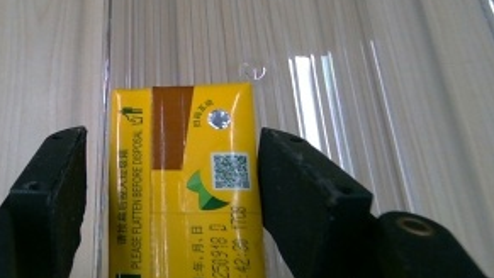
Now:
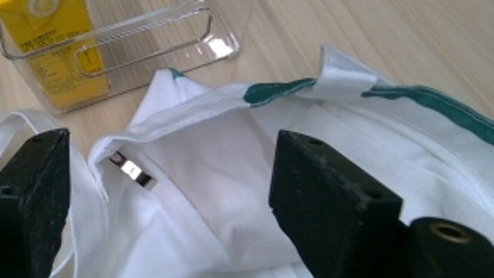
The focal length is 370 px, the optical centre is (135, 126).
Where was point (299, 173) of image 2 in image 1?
on the gripper
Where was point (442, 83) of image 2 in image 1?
out of view
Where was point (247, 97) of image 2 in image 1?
out of view
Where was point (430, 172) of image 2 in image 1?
out of view
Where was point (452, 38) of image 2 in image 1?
out of view
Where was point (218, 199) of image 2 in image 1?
out of view
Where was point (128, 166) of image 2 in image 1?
out of view
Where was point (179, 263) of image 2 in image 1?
out of view
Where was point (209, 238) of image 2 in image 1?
out of view
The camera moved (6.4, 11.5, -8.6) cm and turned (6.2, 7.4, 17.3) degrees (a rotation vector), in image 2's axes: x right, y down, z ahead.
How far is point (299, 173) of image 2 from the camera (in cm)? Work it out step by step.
Match in image 1: it moves with the camera, so can't triangulate
Estimated depth ≈ 8.7 cm
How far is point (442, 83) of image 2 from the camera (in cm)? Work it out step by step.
Match in image 1: out of view, so can't triangulate
Estimated depth ≈ 25.5 cm
